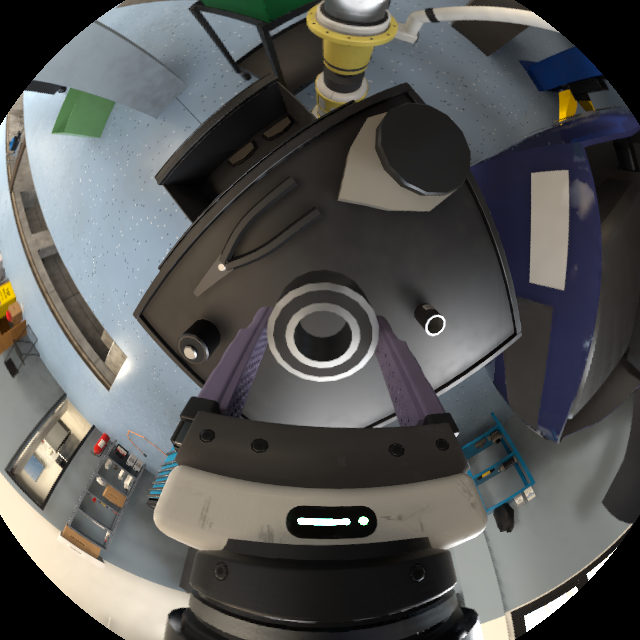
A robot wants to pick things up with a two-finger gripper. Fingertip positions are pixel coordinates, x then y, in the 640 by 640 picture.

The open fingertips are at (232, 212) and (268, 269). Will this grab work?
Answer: Yes

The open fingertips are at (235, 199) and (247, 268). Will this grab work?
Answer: No

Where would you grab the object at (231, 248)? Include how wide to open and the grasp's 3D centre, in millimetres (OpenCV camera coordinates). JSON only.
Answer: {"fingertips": [[227, 224], [264, 270]], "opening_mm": 70, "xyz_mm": [-86, -83, 240]}

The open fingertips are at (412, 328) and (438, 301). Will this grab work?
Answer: Yes

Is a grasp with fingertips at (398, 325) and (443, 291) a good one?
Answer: Yes

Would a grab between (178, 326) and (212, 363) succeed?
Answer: Yes

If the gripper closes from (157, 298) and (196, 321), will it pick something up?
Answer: No

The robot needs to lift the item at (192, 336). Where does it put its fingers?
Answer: [[182, 322], [219, 357]]

